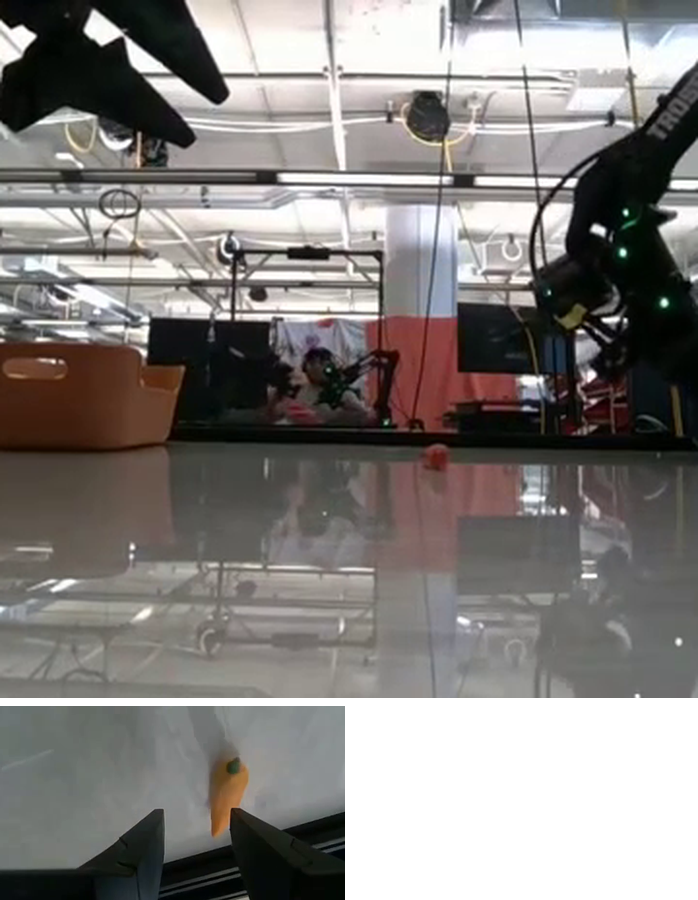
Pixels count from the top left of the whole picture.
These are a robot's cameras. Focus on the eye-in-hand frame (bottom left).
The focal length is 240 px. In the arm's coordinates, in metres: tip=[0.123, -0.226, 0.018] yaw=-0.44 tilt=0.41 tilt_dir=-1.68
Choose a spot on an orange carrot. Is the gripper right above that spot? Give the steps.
Orange carrot: at (227, 793)
Spot straight below the gripper: (184, 774)
Gap right in the image ≈ 0.025 m
Gap up in the image ≈ -0.014 m
Image right, in the arm's axes = (cos(yaw), sin(yaw)) = (cos(-0.44), sin(-0.44)) = (0.905, -0.426)
Image up, in the arm's axes = (-sin(yaw), cos(yaw)) = (0.426, 0.905)
Move = gap right · image right + gap up · image up = 0.025 · (0.905, -0.426) + (-0.014) · (0.426, 0.905) = (0.017, -0.023) m
Goal = tip + move = (0.123, -0.226) + (0.017, -0.023) = (0.140, -0.249) m
Distance to move = √(0.017² + (-0.023)²) = 0.029 m
Lined up (within 0.02 m)? 0.029 ≥ 0.02, so no
